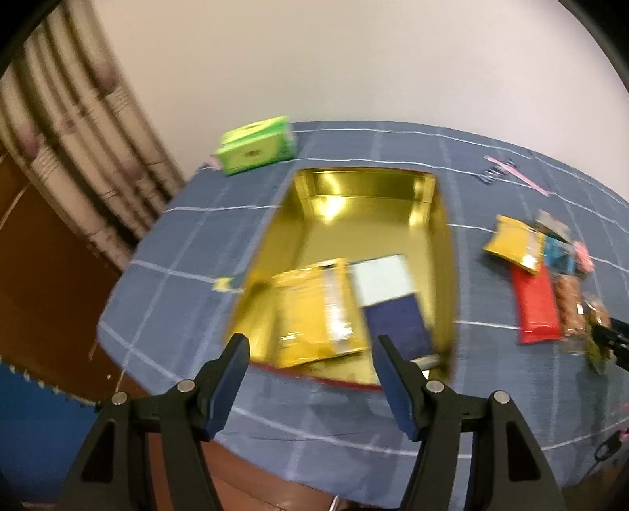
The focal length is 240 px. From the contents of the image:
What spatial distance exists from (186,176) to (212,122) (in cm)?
30.4

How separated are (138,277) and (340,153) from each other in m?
0.396

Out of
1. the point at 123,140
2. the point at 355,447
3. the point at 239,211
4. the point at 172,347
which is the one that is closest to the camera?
the point at 355,447

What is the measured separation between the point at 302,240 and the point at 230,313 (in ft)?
0.386

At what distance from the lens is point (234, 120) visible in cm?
56.0

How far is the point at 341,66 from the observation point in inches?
15.27

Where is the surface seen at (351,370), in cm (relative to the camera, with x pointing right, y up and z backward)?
(3.2, -9.7, -19.0)

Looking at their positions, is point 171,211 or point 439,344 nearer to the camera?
point 439,344

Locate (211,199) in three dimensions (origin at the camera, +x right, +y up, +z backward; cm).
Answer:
(-17.9, 10.0, -39.0)

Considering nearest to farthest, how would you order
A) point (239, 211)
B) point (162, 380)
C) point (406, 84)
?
1. point (162, 380)
2. point (239, 211)
3. point (406, 84)

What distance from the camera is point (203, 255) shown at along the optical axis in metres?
0.308

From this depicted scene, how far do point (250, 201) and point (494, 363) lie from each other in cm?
37.3

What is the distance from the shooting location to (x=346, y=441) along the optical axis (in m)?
0.152

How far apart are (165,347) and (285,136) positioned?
0.361 metres

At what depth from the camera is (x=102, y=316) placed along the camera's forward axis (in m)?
0.284

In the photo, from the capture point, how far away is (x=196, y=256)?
0.311 metres

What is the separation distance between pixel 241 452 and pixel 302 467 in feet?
0.188

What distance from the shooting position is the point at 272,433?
164 millimetres

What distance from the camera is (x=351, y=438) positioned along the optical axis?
0.152 meters

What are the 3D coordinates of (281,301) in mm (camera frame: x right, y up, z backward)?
(-31, -43, -225)

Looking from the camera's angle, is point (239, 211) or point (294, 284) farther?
point (239, 211)

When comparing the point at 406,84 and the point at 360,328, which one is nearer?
the point at 360,328

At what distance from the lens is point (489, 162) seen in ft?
1.066
